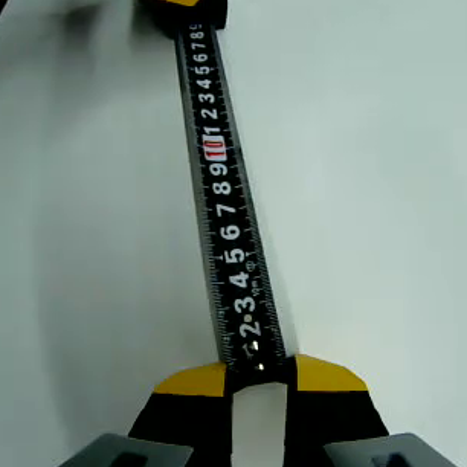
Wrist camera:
Do you know how wide the tape measure at pixel [243, 299] is (centimeters)?
Answer:
2.1 cm.
What depth does the camera see the tape measure at pixel [243, 299] at (centimeters)?
Answer:
11.0 cm.
